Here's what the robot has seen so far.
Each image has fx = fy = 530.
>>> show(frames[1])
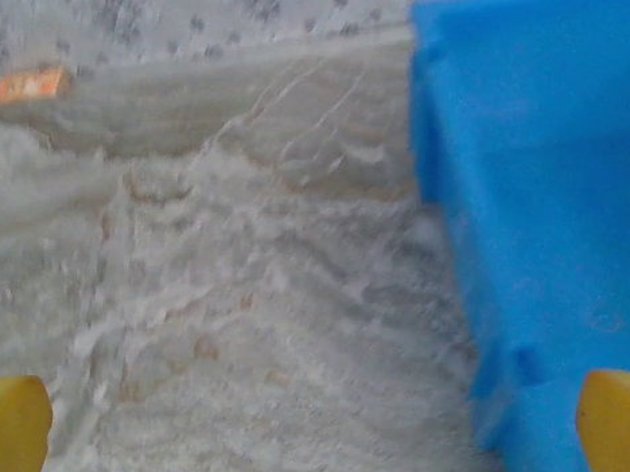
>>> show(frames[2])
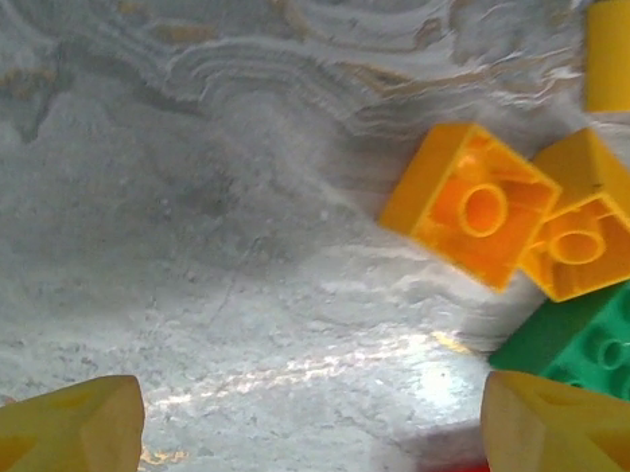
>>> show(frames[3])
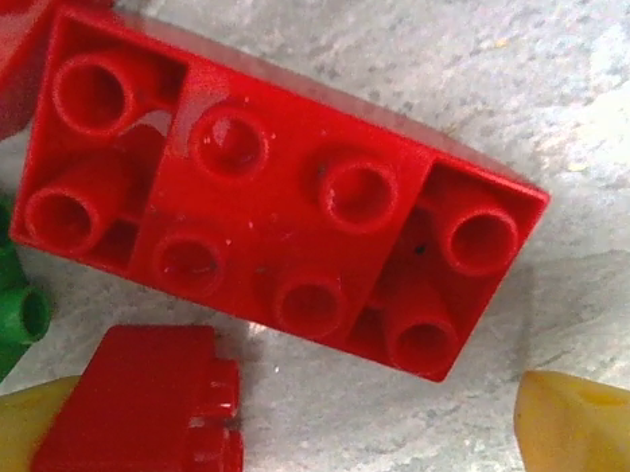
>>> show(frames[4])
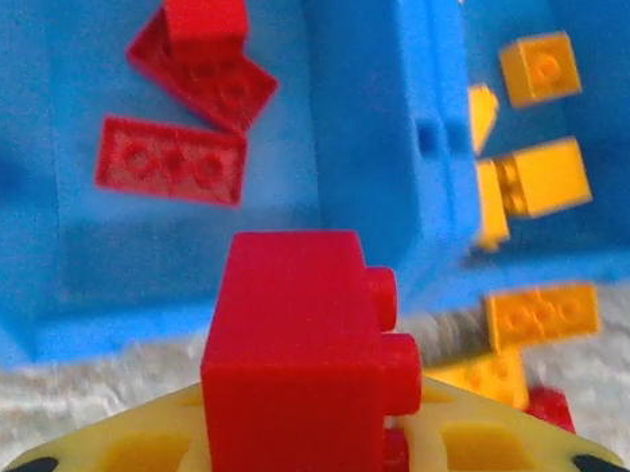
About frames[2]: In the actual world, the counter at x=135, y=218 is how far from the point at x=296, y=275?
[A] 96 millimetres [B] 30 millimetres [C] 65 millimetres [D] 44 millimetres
[D]
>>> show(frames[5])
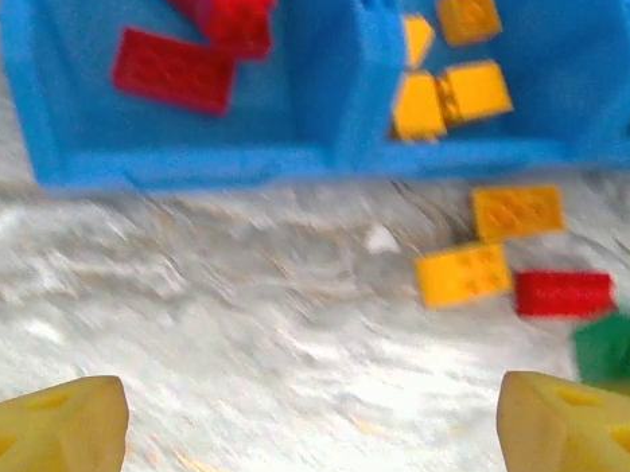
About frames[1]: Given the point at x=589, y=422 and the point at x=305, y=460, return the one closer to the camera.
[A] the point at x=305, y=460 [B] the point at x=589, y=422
[B]
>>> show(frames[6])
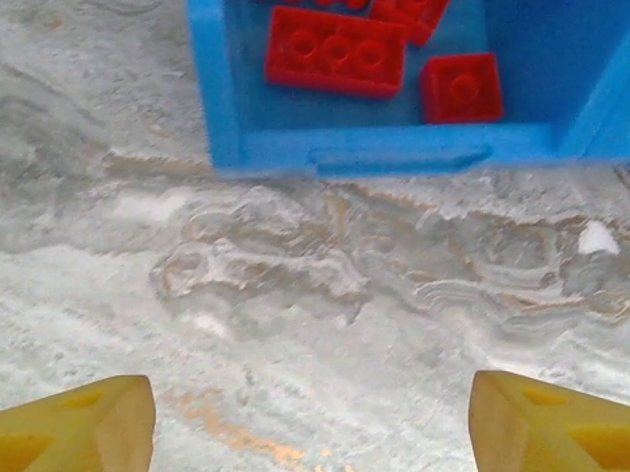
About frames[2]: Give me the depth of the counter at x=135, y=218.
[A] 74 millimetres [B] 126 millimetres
[B]
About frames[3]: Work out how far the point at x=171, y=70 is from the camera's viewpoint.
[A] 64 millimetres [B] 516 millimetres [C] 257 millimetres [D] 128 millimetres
[A]
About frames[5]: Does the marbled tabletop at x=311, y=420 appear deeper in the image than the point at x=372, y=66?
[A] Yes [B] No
[A]
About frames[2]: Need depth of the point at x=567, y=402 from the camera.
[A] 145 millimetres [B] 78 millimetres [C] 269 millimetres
[B]
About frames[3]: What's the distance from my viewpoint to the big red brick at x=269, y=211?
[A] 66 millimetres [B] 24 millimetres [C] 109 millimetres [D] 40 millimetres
[A]
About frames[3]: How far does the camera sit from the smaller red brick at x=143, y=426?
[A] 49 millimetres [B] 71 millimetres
[B]
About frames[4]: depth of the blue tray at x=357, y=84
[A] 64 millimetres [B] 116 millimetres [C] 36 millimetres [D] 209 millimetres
[D]
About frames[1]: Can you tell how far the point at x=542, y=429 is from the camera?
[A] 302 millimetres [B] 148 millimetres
[B]
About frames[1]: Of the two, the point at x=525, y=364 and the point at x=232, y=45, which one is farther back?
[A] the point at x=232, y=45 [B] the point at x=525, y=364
[A]
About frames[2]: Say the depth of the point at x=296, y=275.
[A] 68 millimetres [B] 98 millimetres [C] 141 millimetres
[C]
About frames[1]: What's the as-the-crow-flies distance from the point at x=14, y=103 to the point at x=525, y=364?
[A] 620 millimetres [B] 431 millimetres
[B]
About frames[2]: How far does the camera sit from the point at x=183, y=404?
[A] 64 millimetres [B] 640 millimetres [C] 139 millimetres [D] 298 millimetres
[C]
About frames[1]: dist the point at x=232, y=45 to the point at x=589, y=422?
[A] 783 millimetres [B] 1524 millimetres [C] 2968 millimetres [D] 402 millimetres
[D]
